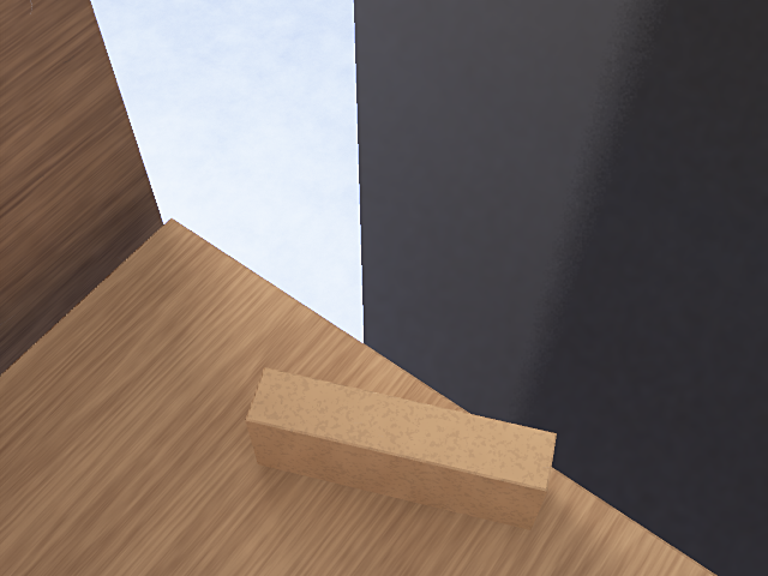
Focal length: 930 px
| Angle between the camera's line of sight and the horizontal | 57° |
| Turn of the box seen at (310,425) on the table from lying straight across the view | 14° |
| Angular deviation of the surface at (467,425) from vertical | 90° |
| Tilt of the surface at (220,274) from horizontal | 0° |
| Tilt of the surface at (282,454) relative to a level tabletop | 90° |
